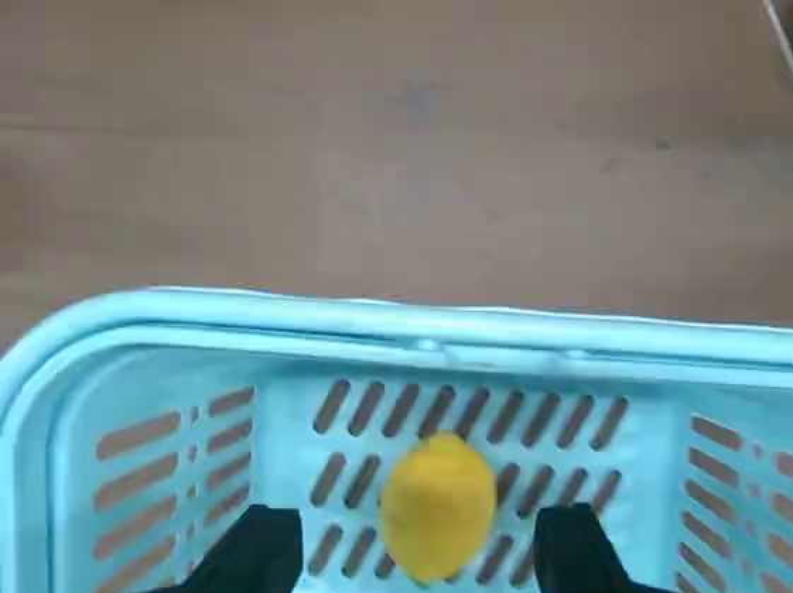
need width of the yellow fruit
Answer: 3.0 inches.
